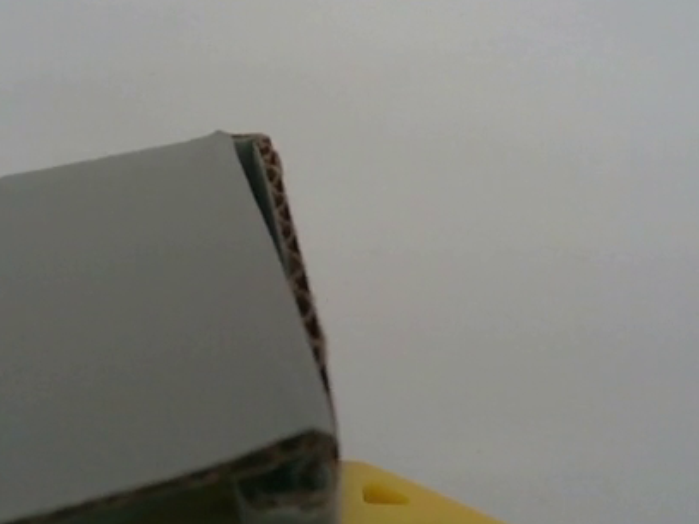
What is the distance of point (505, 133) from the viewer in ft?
0.869

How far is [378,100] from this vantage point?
264 mm

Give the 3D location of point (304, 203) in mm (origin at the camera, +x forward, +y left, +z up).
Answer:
(243, 16, 21)

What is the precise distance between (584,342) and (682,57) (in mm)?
142

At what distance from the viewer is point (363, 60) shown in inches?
10.67

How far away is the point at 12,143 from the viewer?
0.238 m

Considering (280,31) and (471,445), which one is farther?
(280,31)

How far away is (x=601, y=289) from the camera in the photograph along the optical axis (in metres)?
0.243

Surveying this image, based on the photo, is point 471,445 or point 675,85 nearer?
point 471,445

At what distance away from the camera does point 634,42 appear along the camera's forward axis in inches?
11.48

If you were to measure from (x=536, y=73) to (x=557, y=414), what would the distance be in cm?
13.9

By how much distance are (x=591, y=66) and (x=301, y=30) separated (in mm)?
121

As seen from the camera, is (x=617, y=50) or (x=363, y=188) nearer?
(x=363, y=188)

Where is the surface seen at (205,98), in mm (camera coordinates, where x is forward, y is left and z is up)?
(255, 56, 63)

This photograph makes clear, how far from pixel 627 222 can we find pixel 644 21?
10.2cm

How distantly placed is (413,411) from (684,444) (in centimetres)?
8.9

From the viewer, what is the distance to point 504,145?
26.3cm

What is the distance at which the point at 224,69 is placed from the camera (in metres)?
0.262

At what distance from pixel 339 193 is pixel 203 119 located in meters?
0.060

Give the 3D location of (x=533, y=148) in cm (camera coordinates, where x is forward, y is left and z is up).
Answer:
(26.3, -7.1, 4.4)

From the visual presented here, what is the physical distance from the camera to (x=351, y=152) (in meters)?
0.254
